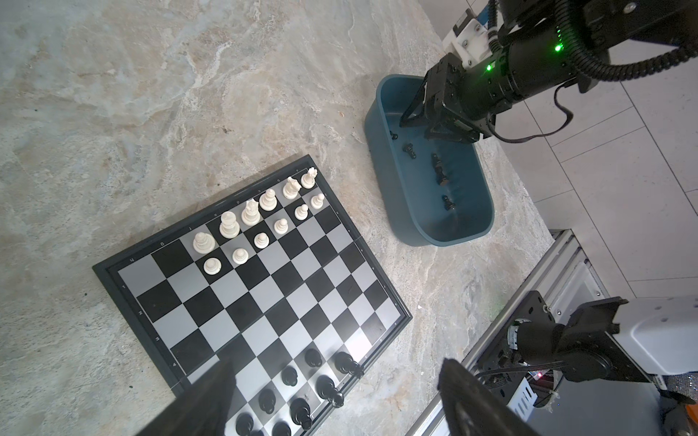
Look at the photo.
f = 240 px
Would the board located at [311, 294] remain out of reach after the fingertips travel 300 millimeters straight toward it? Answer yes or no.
No
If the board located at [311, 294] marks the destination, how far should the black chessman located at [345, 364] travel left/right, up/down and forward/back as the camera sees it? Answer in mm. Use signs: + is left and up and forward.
[40, 74, 5]
